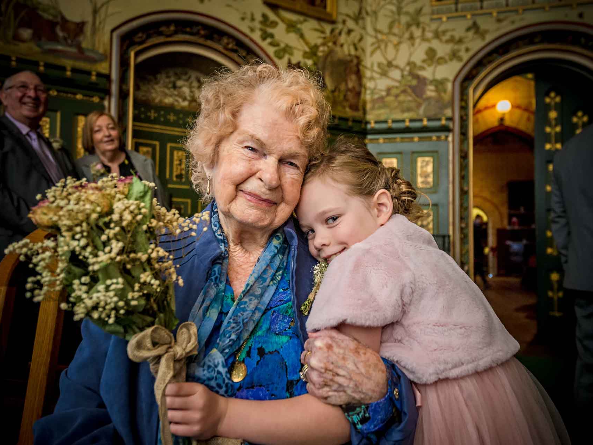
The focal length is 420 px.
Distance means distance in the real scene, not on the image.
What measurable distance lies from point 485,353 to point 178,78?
636 cm

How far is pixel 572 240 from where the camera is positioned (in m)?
3.08

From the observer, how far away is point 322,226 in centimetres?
143

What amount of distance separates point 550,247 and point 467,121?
89.9 inches

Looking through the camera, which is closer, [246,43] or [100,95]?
[100,95]

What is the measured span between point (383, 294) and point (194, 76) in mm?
6289

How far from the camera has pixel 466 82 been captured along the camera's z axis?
6711 mm

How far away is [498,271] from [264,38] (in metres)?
12.8

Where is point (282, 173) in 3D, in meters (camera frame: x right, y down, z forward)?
(-0.05, -0.16, 1.39)

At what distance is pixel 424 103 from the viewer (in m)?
6.81

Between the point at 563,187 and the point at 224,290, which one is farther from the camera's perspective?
the point at 563,187

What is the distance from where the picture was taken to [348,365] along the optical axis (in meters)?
1.02

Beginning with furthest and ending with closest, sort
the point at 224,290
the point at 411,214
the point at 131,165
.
the point at 131,165, the point at 411,214, the point at 224,290

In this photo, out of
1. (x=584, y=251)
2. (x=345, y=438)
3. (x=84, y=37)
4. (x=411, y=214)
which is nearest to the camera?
(x=345, y=438)

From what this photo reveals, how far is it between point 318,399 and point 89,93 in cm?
508

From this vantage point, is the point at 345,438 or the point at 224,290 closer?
the point at 345,438

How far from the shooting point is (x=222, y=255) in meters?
1.37

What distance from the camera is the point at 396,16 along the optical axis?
6.96 meters

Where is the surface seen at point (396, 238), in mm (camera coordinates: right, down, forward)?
(304, 49, 1286)

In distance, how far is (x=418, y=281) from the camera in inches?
46.5

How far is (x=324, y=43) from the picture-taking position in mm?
6661

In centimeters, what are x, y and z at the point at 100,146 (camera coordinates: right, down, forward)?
(-189, -73, 409)

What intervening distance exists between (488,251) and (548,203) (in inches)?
423
